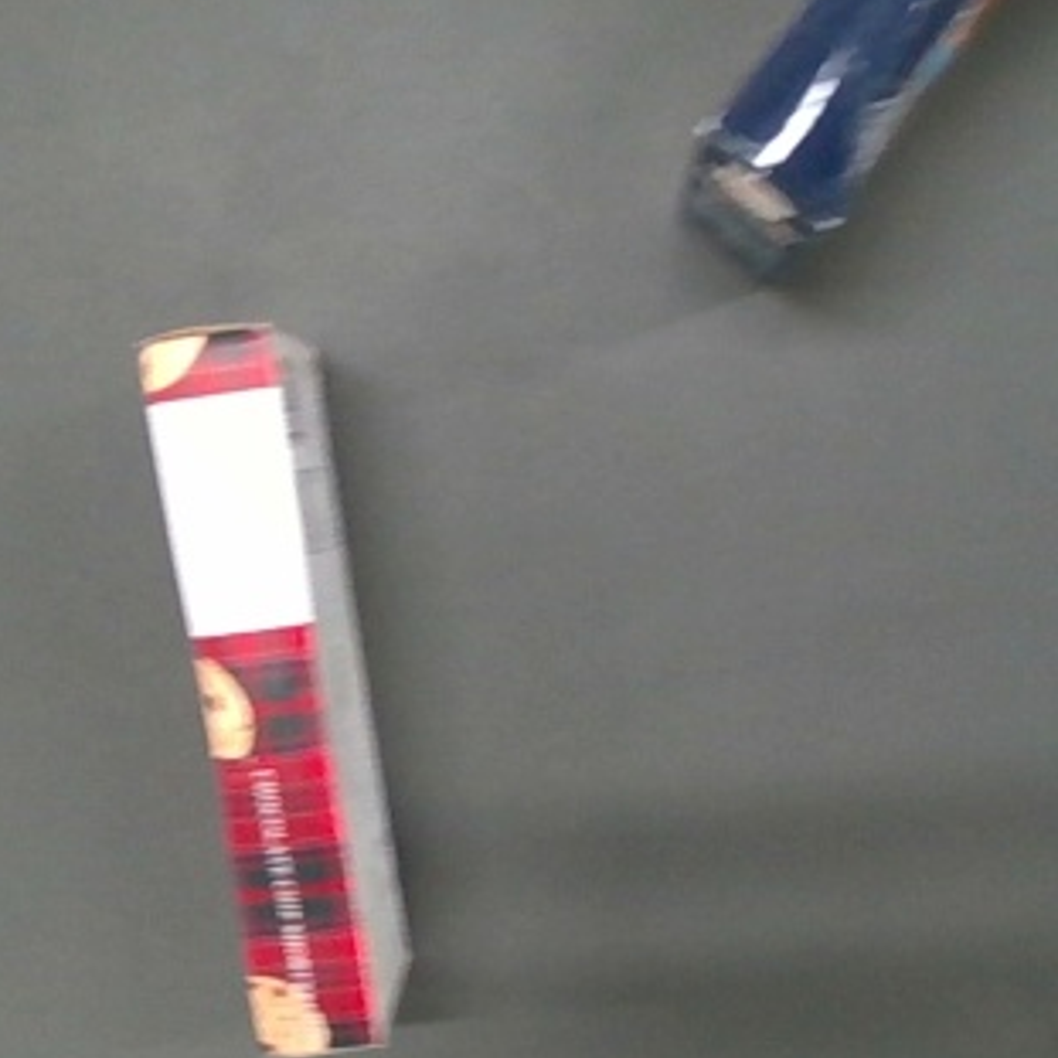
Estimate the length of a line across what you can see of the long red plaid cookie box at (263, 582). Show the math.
Real span ~ 23.1 cm
Edge pixels: (221, 328), (341, 1049)
Span in the image = sqrt((341 - 221)**2 + (1049 - 328)**2) = 731 px
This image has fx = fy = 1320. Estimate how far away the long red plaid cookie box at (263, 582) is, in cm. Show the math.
Distance from the camera = focal length * real span / span in the image = 1320 * 23.1 / 731 = 41.7 cm
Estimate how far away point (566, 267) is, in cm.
47.1
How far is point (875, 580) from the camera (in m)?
0.487
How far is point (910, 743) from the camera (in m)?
0.498
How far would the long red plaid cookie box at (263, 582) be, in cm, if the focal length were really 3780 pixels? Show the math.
Distance from the camera = focal length * real span / span in the image = 3780 * 23.1 / 731 = 119.5 cm
